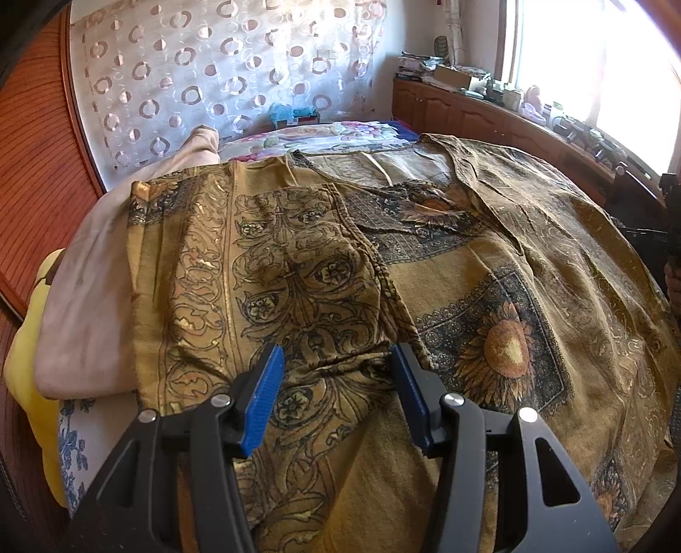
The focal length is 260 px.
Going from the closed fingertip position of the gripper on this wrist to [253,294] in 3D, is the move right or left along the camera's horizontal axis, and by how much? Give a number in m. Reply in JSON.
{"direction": "left", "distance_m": 0.050}

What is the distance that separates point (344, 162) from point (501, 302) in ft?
0.714

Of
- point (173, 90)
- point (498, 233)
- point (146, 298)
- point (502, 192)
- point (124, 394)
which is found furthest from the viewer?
point (173, 90)

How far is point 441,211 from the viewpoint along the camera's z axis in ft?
0.647

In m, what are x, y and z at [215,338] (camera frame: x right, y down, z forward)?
(-0.063, 0.028, 0.121)

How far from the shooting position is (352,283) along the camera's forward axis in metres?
0.142

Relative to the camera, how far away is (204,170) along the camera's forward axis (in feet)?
0.665

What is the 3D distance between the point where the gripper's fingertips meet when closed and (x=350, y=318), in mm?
18

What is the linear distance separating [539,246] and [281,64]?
6.489 ft

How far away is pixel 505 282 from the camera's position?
0.461ft

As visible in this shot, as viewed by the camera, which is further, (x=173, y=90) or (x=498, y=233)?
(x=173, y=90)

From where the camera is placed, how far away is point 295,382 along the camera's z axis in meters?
0.114

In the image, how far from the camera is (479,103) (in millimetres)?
1117

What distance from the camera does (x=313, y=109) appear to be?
5.297 ft

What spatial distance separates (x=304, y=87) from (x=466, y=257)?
1.983 meters

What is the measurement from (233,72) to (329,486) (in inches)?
80.04

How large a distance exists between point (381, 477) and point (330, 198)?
0.646 ft

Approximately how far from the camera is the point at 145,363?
9.9 cm

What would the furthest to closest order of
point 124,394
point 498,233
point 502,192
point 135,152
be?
point 135,152, point 502,192, point 498,233, point 124,394

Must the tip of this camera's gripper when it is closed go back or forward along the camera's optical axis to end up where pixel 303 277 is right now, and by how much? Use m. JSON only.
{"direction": "forward", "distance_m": 0.021}

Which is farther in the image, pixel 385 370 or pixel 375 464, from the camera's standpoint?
pixel 385 370

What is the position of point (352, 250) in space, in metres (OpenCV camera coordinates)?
(0.009, -0.019, 0.152)

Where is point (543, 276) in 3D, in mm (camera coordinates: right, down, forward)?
(163, -5, 162)

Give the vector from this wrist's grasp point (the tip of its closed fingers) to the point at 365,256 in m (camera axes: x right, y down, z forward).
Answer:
(0.016, -0.050, 0.019)

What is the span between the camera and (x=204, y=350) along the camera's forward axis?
0.370 ft

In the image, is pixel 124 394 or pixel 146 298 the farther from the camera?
pixel 146 298

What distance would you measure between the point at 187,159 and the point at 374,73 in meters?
2.106
